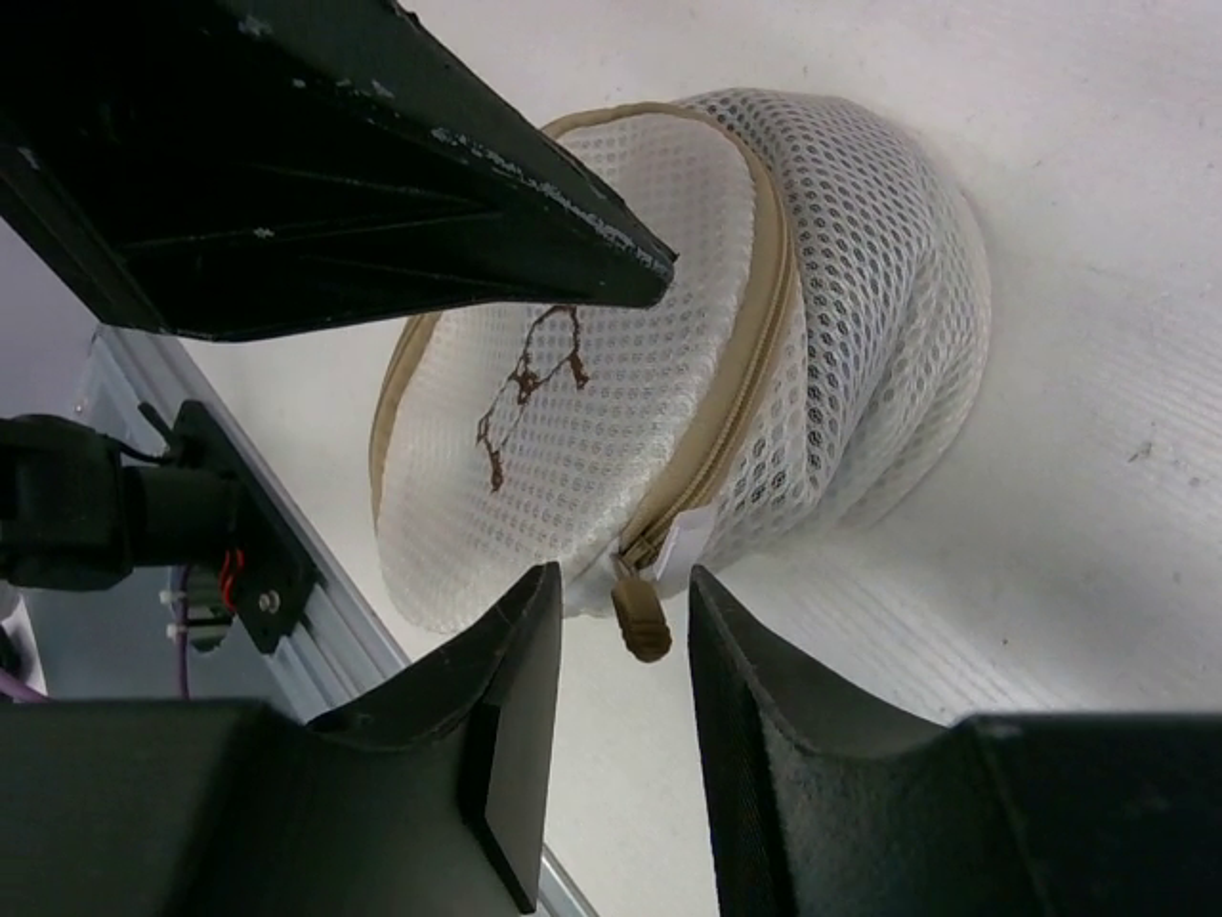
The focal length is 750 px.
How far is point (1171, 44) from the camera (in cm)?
21.6
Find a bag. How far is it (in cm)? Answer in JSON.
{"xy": [799, 377], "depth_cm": 16.1}
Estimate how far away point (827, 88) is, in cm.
27.8
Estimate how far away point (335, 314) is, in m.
0.120
